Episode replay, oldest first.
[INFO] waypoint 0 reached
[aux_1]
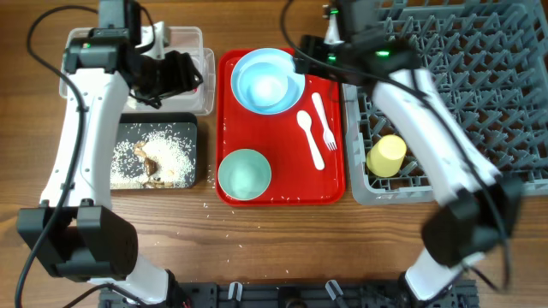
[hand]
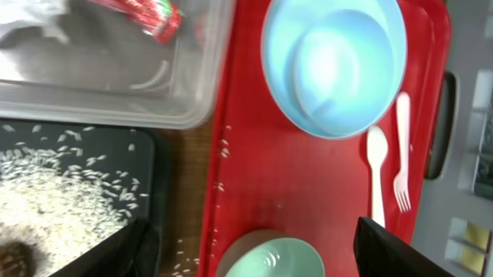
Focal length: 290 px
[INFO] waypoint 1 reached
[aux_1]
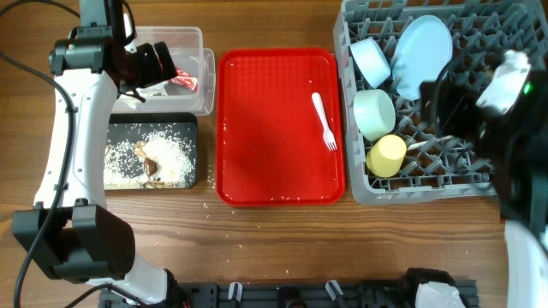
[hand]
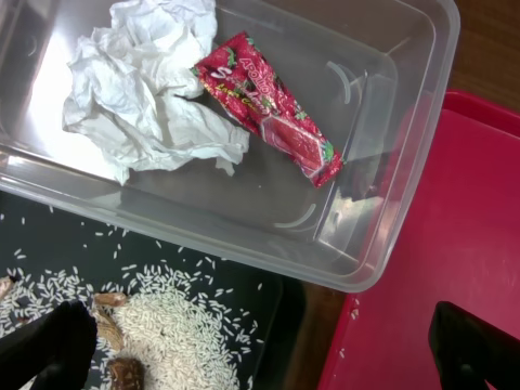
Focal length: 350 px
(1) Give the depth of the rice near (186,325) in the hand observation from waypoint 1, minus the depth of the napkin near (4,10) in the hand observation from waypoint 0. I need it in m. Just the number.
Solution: 0.095
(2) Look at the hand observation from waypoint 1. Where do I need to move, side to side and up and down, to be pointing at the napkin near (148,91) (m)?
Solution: left by 0.077, up by 0.031
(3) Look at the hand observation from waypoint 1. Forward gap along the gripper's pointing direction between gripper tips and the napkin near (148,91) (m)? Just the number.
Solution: 0.175
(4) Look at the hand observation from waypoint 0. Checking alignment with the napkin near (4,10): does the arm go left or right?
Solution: left
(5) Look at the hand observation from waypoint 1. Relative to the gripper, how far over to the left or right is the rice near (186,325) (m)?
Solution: left by 0.061
